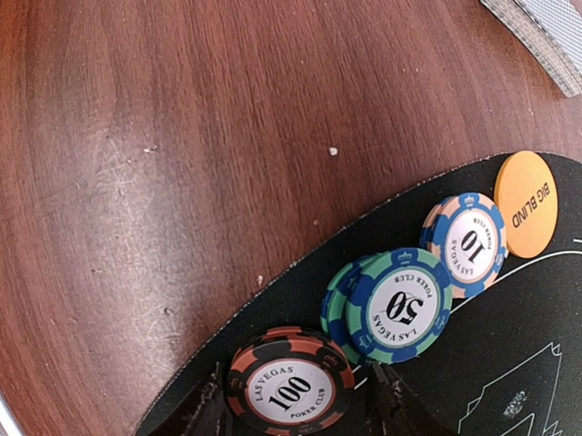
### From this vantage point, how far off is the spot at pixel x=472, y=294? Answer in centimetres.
10.2 centimeters

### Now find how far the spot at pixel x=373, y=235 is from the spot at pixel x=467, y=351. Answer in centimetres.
7.2 centimeters

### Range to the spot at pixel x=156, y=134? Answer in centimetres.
9.0 centimeters

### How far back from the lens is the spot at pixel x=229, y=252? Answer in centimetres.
9.5 centimeters

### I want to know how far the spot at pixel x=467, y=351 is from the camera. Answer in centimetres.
11.0 centimeters

